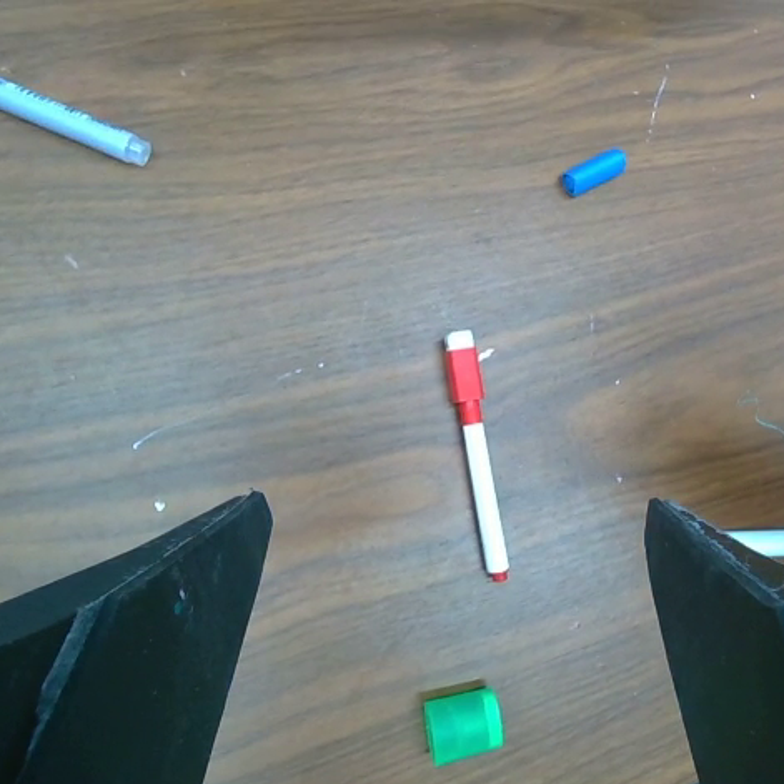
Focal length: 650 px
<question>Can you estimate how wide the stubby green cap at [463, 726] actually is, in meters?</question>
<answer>0.033 m</answer>
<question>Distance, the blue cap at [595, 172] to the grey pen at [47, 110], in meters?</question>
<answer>0.230 m</answer>
